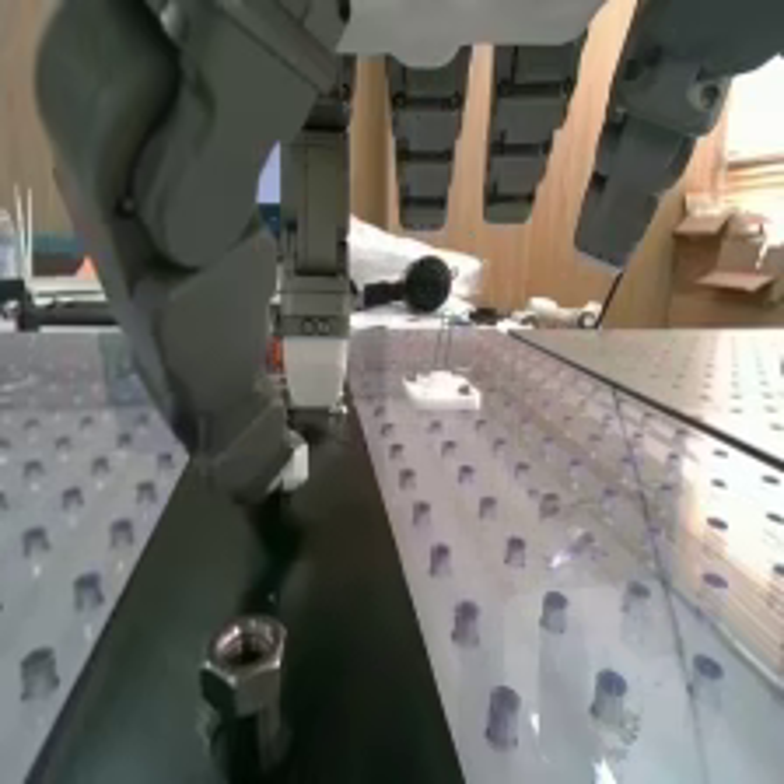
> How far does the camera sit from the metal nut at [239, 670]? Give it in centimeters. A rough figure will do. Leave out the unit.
8
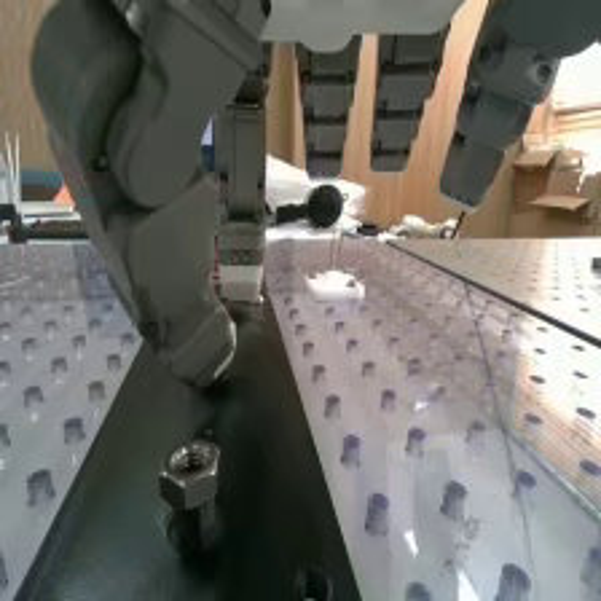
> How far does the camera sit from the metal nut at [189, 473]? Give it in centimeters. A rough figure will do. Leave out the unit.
8
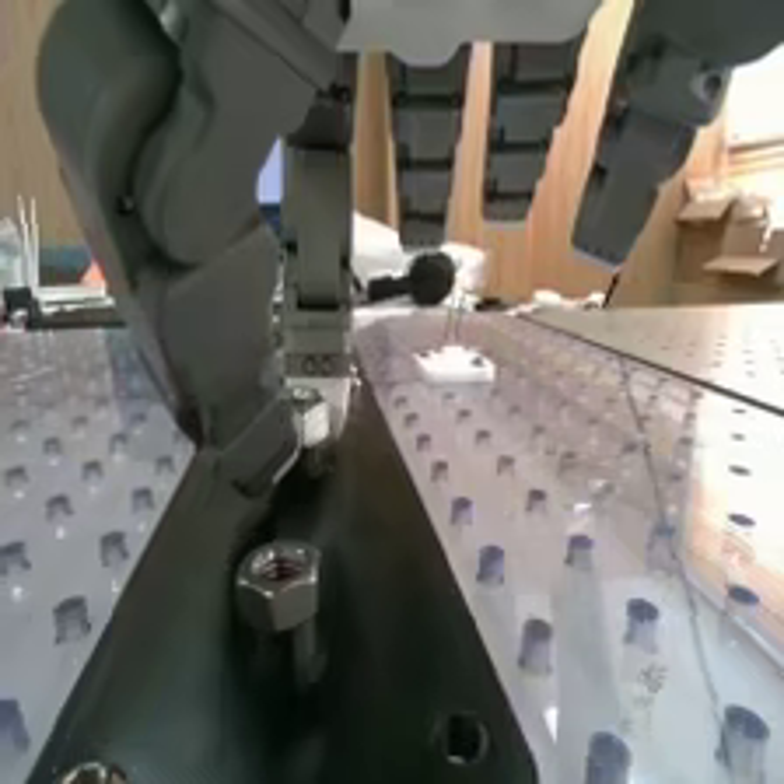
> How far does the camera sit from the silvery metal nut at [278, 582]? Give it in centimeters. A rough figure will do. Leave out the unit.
8
